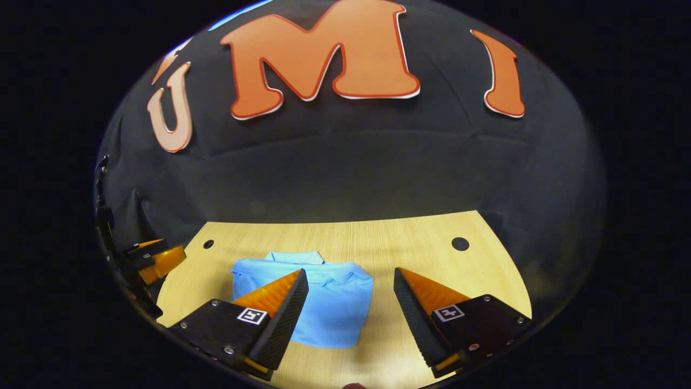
(1) Estimate the camera's range to pixel (441, 192). (in cm)
Solution: 40.0 cm
(2) is pixel (245, 308) behind pixel (271, 243) depth-wise
Answer yes or no.
Solution: no
(3) Distance of pixel (211, 131) from the lens, in cm?
Solution: 27.4 cm
(4) Pixel (245, 308) from pixel (441, 192), distance, in cm?
Solution: 46.1 cm
(5) What's the distance to pixel (316, 326) from the camera position, in cm?
Solution: 22.7 cm
